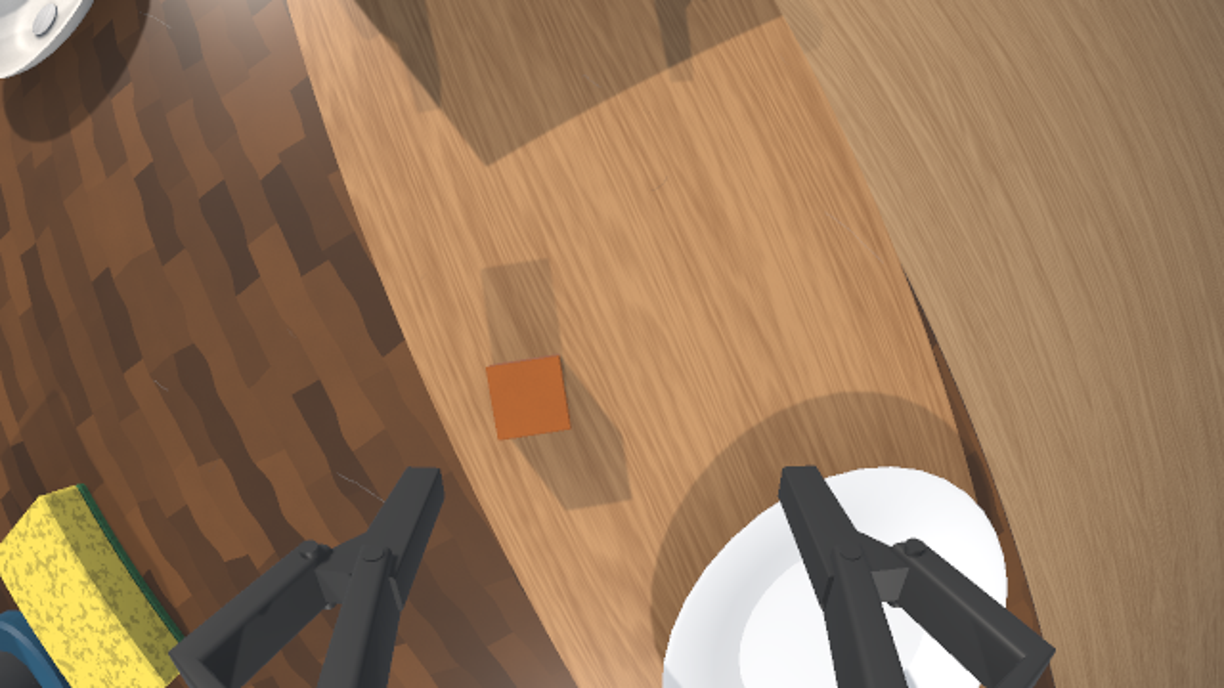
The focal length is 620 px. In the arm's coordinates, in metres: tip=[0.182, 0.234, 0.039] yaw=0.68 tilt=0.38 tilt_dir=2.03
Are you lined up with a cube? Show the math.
Cube: pixel (528, 396)
Spot straight below the gripper: (590, 430)
Gap right in the image: about -0.022 m
Gap up in the image: about 0.017 m
Image right, in the arm's axes = (cos(yaw), sin(yaw)) = (cos(0.68), sin(0.68)) = (0.778, 0.629)
Image up, in the arm's axes = (-sin(yaw), cos(yaw)) = (-0.629, 0.778)
Move = gap right * image right + gap up * image up = -0.022 * (0.778, 0.629) + 0.017 * (-0.629, 0.778) = (-0.028, -0.001) m
New position = tip + move = (0.182, 0.234) + (-0.028, -0.001) = (0.154, 0.233) m
Length of the move = sqrt((-0.028)^2 + (-0.001)^2) = 0.028 m
Lined up (within 0.02 m)? 0.028 >= 0.02, so no
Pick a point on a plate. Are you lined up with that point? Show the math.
Plate: pixel (775, 604)
Spot straight below the gripper: (590, 430)
Gap right in the image: about 0.081 m
Gap up in the image: about -0.081 m
Image right, in the arm's axes = (cos(yaw), sin(yaw)) = (cos(0.68), sin(0.68)) = (0.778, 0.629)
Image up, in the arm's axes = (-sin(yaw), cos(yaw)) = (-0.629, 0.778)
Move = gap right * image right + gap up * image up = 0.081 * (0.778, 0.629) + (-0.081) * (-0.629, 0.778) = (0.114, -0.012) m
New position = tip + move = (0.182, 0.234) + (0.114, -0.012) = (0.296, 0.222) m
Length of the move = sqrt(0.114^2 + (-0.012)^2) = 0.115 m
Lined up (within 0.02 m)? 0.115 >= 0.02, so no
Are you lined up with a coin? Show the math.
Coin: pixel (44, 20)
Spot straight below the gripper: (590, 430)
Gap right in the image: about -0.315 m
Gap up in the image: about 0.221 m
Image right, in the arm's axes = (cos(yaw), sin(yaw)) = (cos(0.68), sin(0.68)) = (0.778, 0.629)
Image up, in the arm's axes = (-sin(yaw), cos(yaw)) = (-0.629, 0.778)
Move = gap right * image right + gap up * image up = -0.315 * (0.778, 0.629) + 0.221 * (-0.629, 0.778) = (-0.384, -0.026) m
New position = tip + move = (0.182, 0.234) + (-0.384, -0.026) = (-0.202, 0.208) m
Length of the move = sqrt((-0.384)^2 + (-0.026)^2) = 0.385 m
Lined up (within 0.02 m)? 0.385 >= 0.02, so no
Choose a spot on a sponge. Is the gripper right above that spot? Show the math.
Sponge: pixel (87, 595)
Spot straight below the gripper: (590, 430)
Gap right in the image: about -0.232 m
Gap up in the image: about -0.077 m
Image right, in the arm's axes = (cos(yaw), sin(yaw)) = (cos(0.68), sin(0.68)) = (0.778, 0.629)
Image up, in the arm's axes = (-sin(yaw), cos(yaw)) = (-0.629, 0.778)
Move = gap right * image right + gap up * image up = -0.232 * (0.778, 0.629) + (-0.077) * (-0.629, 0.778) = (-0.132, -0.206) m
New position = tip + move = (0.182, 0.234) + (-0.132, -0.206) = (0.050, 0.028) m
Length of the move = sqrt((-0.132)^2 + (-0.206)^2) = 0.245 m
Lined up (within 0.02 m)? 0.245 >= 0.02, so no
